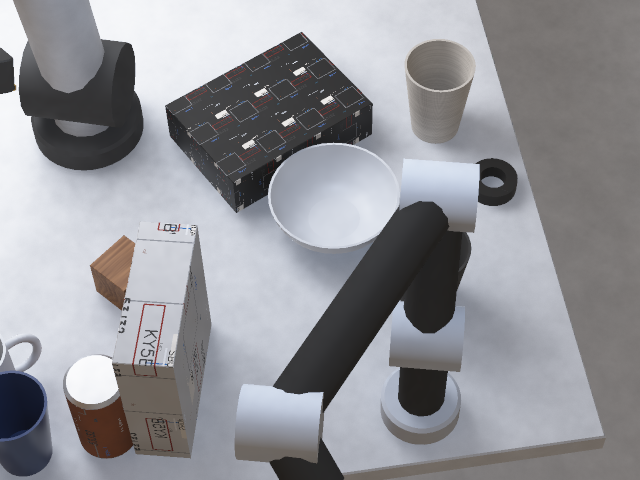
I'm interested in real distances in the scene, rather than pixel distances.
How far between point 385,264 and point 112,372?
1.135 ft

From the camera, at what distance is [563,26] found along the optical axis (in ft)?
8.988

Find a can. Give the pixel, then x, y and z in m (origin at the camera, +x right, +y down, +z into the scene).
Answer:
(97, 406), at (-0.229, 0.172, 1.463)

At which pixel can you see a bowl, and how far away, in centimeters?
(333,197), 175.8 centimeters

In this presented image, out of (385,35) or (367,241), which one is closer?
(367,241)

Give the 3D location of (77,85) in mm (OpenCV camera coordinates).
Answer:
(-289, -184, 1692)

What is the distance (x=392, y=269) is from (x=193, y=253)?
0.261m

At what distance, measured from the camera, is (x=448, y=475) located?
220.1 cm

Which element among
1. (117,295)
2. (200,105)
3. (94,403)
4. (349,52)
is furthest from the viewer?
(349,52)

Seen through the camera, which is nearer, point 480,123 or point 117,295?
point 117,295

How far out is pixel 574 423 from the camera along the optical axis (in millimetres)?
1579

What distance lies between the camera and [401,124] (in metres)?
1.829

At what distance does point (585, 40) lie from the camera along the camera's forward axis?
107.01 inches

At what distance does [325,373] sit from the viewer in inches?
49.94

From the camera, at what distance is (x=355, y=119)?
1770 mm

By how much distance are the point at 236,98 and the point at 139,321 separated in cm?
44.1

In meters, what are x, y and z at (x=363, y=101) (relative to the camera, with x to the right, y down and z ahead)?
(0.054, -0.173, 1.770)

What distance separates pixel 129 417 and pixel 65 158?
0.419 metres

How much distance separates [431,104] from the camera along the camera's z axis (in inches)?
68.26
